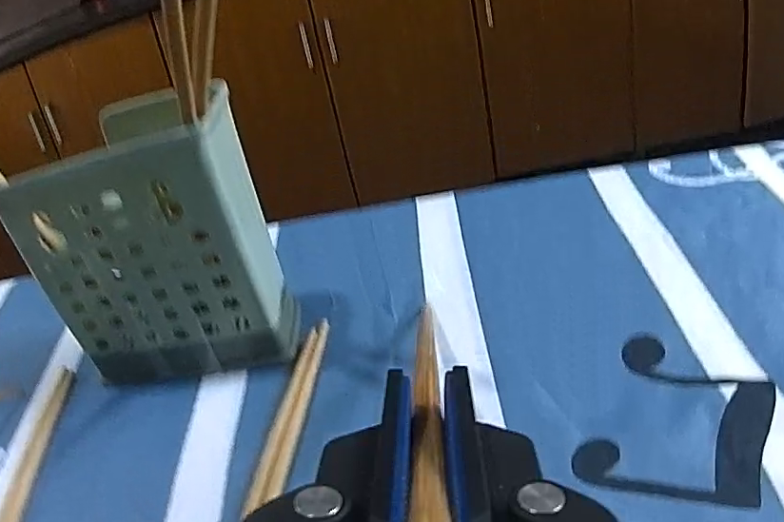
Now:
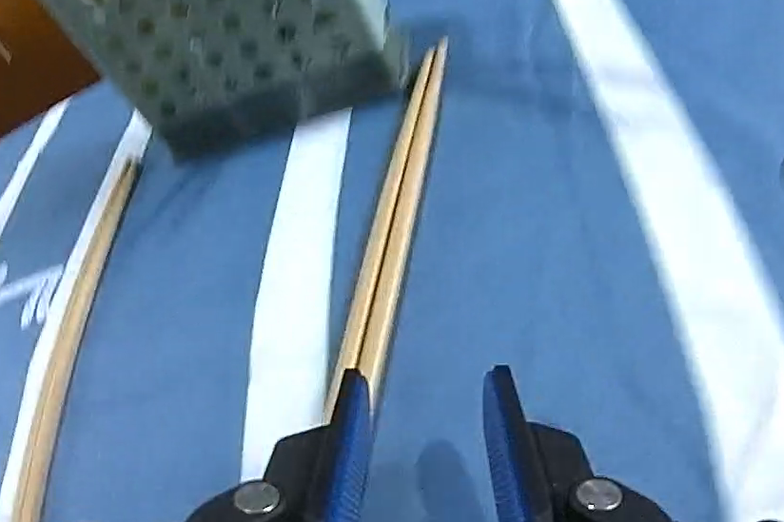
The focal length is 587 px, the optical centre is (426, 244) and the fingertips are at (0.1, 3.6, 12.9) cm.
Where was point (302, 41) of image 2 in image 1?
[212, 316]
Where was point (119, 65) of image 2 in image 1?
[66, 302]
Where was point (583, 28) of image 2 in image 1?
[438, 319]
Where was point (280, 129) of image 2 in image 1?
[190, 377]
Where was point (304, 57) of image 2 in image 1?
[213, 328]
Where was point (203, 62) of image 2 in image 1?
[133, 316]
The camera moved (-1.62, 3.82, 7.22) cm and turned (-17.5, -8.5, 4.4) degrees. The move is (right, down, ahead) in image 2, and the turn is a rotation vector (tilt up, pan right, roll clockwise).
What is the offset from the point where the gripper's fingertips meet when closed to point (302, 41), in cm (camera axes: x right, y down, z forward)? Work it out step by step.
Match in image 1: (212, 316)
Lens distortion: too large to triangulate
Depth by eye ≈ 23.4 cm
Right of the camera ≈ -5.3 cm
Down from the camera ≈ -8.6 cm
Offset = (right, down, depth) - fingertips = (-5.3, -8.6, 23.4) - (0.1, 3.6, 12.9) = (-5.4, -12.2, 10.5) cm
Would closing now pinch that exact spot? no
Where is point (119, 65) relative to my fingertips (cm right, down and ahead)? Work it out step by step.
Match in image 1: (66, 302)
Lens distortion: too large to triangulate
Depth by eye ≈ 23.4 cm
Right of the camera ≈ -14.1 cm
Down from the camera ≈ -8.3 cm
Offset = (right, down, depth) - fingertips = (-14.1, -8.3, 23.4) - (0.1, 3.6, 12.9) = (-14.2, -11.9, 10.5) cm
Would closing now pinch that exact spot? no
